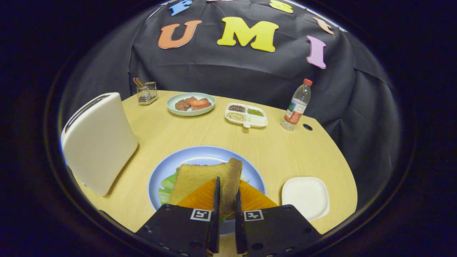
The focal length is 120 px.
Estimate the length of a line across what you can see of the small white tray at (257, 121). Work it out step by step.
Physical size ≈ 16.6 cm
Edge pixels: (225, 112), (267, 120)
Size in the image = √((267 − 225)² + (120 − 112)²) = 43 px
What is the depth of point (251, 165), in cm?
21.3
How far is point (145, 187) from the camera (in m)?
0.142
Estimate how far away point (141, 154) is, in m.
0.207
